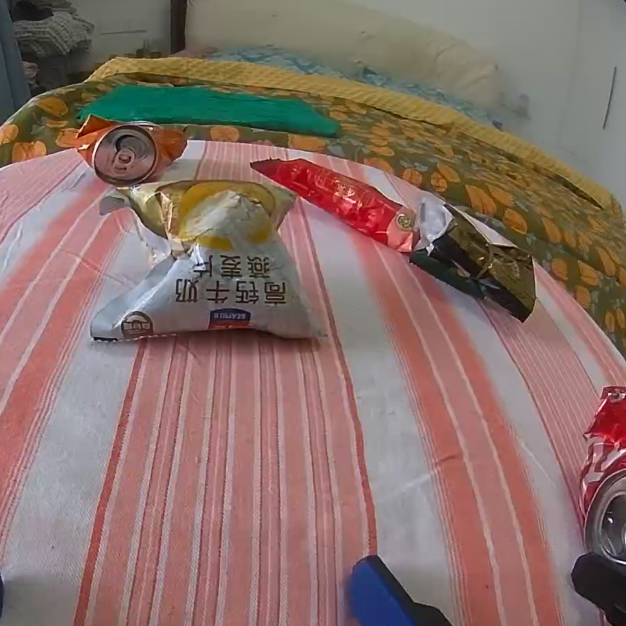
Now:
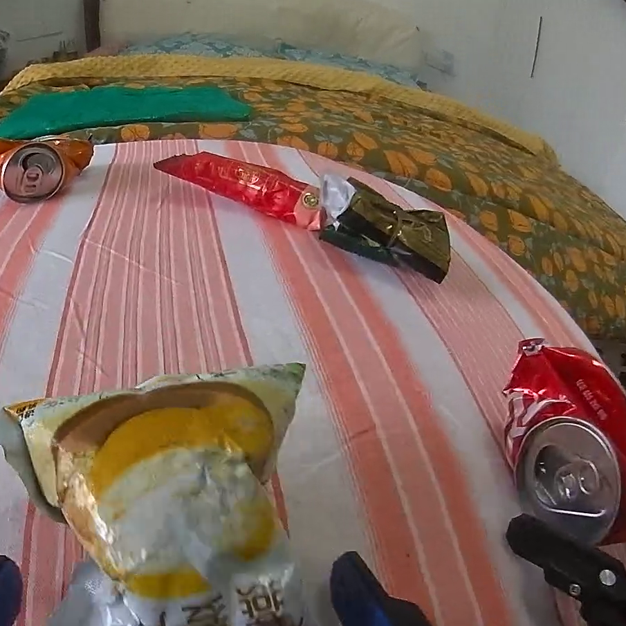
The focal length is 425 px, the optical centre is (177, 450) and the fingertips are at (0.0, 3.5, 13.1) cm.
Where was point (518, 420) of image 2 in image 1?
[596, 466]
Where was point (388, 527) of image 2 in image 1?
[470, 556]
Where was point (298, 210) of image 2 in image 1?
[391, 230]
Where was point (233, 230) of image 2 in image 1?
[326, 240]
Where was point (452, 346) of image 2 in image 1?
[531, 385]
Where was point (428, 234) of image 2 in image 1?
[516, 271]
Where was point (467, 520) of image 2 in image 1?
[539, 558]
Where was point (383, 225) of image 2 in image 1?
[475, 256]
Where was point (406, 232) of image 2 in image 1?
[496, 266]
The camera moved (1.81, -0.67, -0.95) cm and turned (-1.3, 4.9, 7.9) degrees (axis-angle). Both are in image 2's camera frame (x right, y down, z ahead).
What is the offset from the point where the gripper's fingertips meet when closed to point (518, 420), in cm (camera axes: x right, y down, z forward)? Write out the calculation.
Same point in image 1: (596, 466)
Lens distortion: too large to triangulate
Estimated depth ≈ 13.0 cm
Right of the camera ≈ 13.8 cm
Down from the camera ≈ -1.2 cm
Offset = (right, down, depth) - fingertips = (13.8, -1.2, 13.0) - (0.0, 3.5, 13.1) = (13.8, -4.7, -0.1) cm
Would the fingertips close on that exact spot? no
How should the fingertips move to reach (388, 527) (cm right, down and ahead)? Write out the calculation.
Same point in image 1: (470, 556)
Lens distortion: too large to triangulate
Estimated depth ≈ 12.9 cm
Right of the camera ≈ 7.1 cm
Down from the camera ≈ 2.6 cm
Offset = (right, down, depth) - fingertips = (7.1, 2.6, 12.9) - (0.0, 3.5, 13.1) = (7.1, -0.9, -0.2) cm
Would the fingertips close on that exact spot? no
